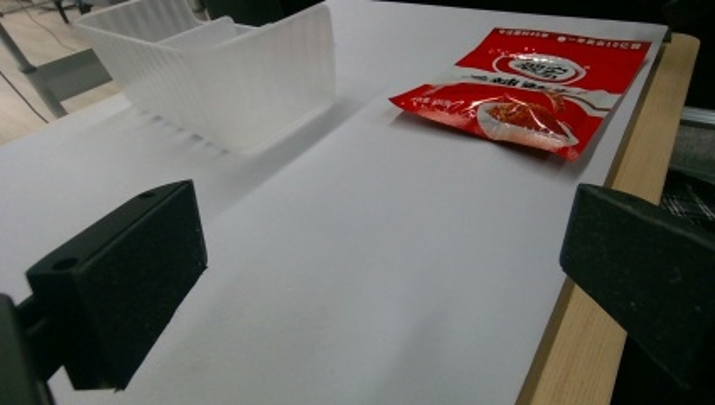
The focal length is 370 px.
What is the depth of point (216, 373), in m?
0.17
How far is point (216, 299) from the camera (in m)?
0.21
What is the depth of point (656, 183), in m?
0.24
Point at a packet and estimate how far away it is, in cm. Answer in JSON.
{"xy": [528, 90], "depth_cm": 30.2}
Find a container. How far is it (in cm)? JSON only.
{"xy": [220, 68], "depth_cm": 25.2}
